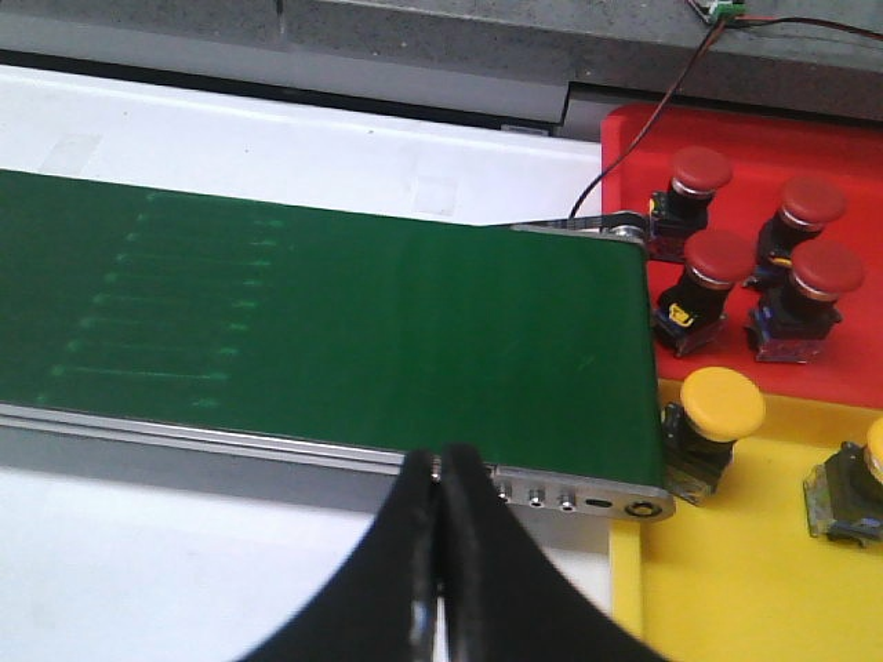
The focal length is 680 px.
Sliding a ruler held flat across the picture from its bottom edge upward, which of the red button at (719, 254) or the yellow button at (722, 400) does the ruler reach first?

The yellow button

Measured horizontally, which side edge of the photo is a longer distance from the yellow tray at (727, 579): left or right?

Left

